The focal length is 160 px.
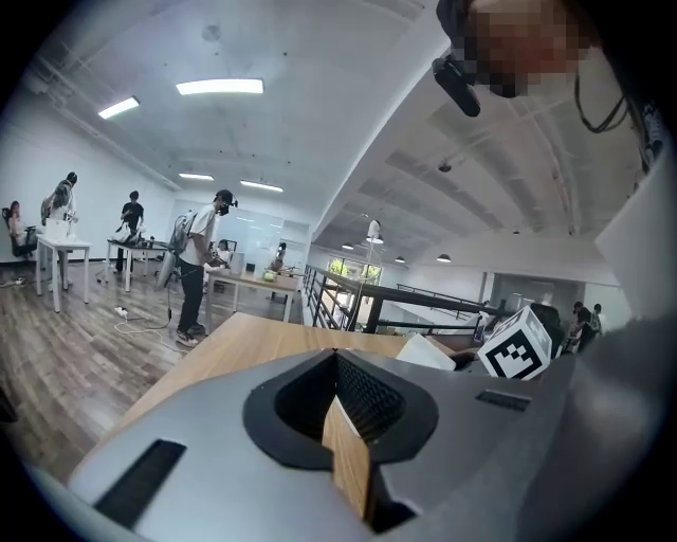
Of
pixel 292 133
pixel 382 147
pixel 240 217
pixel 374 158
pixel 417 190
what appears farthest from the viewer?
pixel 240 217

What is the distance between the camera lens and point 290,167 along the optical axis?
12.851 ft

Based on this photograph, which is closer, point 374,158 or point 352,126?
point 374,158

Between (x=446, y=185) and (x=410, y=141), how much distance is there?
1.576m

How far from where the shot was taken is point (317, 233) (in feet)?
15.708

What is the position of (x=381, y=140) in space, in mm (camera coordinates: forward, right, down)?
(1022, 355, -1031)

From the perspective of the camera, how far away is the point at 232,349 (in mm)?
417

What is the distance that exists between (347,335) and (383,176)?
3.893 metres

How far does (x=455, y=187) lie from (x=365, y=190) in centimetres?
233.0

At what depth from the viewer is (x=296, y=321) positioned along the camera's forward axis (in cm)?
259.0

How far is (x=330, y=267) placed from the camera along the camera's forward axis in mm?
6060

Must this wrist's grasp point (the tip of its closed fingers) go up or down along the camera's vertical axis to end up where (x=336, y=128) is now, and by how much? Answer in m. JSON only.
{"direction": "up", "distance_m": 2.731}

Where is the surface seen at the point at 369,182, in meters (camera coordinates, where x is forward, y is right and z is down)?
(3.803, 0.875, -2.320)

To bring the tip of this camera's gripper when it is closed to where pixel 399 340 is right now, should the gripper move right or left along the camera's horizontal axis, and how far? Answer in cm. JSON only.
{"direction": "right", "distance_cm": 34.1}

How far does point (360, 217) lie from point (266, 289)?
16.722 feet

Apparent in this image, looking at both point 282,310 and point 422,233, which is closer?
point 282,310

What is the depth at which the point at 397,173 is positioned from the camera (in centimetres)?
320.6

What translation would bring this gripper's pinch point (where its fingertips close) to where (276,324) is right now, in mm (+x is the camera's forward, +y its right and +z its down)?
(589, -284, 193)

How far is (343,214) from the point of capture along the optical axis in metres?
5.816

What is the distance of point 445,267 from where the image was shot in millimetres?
5072

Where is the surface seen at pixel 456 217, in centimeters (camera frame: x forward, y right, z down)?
(412.2, 371.9, -167.2)

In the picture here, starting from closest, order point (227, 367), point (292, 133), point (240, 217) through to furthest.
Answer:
point (227, 367) < point (292, 133) < point (240, 217)

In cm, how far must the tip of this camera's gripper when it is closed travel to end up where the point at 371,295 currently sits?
90.5

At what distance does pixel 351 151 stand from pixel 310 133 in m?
0.946

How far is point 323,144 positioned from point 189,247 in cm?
321.7

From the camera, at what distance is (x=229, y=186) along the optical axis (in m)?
4.235

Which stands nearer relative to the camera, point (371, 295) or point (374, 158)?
point (371, 295)
